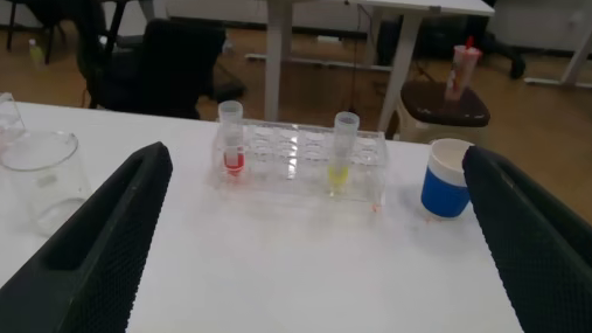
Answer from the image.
> I want to know how far the red tube at pixel column 230, row 140 is from the camera. Tell me briefly.
Around 0.50 metres.
> How far away from the viewer does the spot at pixel column 488, row 44 sit? Tell me briefly.
2.90 metres or so.
> What's the spatial distance between the spot at pixel column 488, row 44 and the spot at pixel column 461, row 11? Tell me briefly.
roughly 1.64 metres
> how far the red tube at pixel column 230, row 140 from the spot at pixel column 210, row 11
Tell me briefly.
My estimate is 3.12 metres.
> Which sits further from the lens, the spot at pixel column 461, row 11 or the spot at pixel column 210, row 11? Tell me briefly.
It's the spot at pixel column 210, row 11.
> Can you tell me whether the spot at pixel column 134, row 310 or the spot at pixel column 36, row 109 is closer to the camera? Tell me briefly.
Closer: the spot at pixel column 134, row 310
> Quick sanity check: the spot at pixel column 291, row 88 more than 4.1 metres out from the camera? Yes or no?
no
